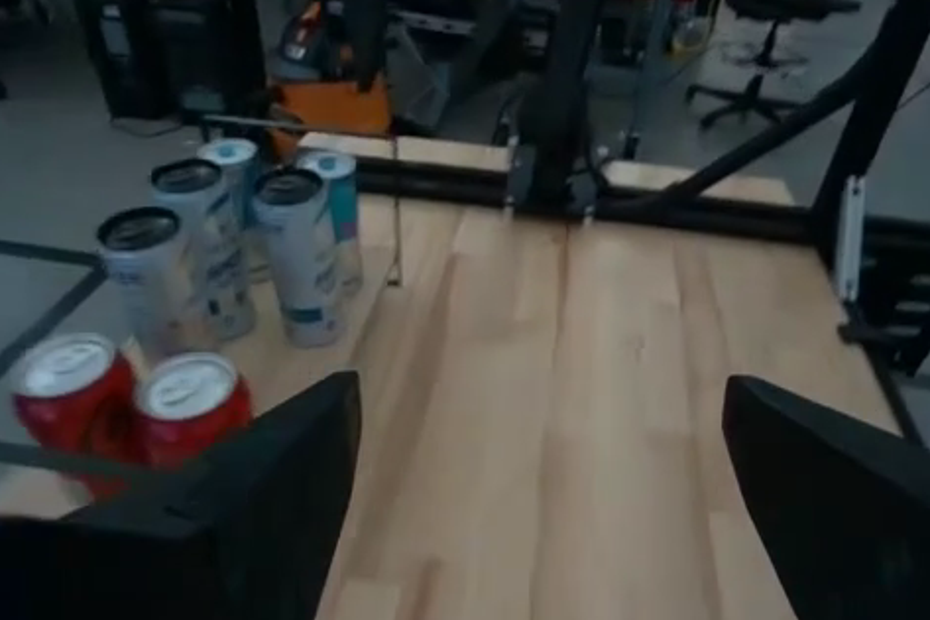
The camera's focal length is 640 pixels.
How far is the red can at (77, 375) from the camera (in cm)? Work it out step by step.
Real size ≈ 7.3 cm
Endpoints: (77, 333), (77, 451)
Apparent size = 451 - 333 = 118 px
Distance from the camera = focal length × real size / apparent size = 640 × 7.3 / 118 = 39.6 cm
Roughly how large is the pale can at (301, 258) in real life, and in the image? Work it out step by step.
Real size ≈ 15.9 cm
Endpoints: (283, 167), (319, 345)
Apparent size = √((319 - 283)² + (345 - 167)²) = 182 px
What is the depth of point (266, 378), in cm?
54.8
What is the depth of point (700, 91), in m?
3.34
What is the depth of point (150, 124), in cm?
294.3
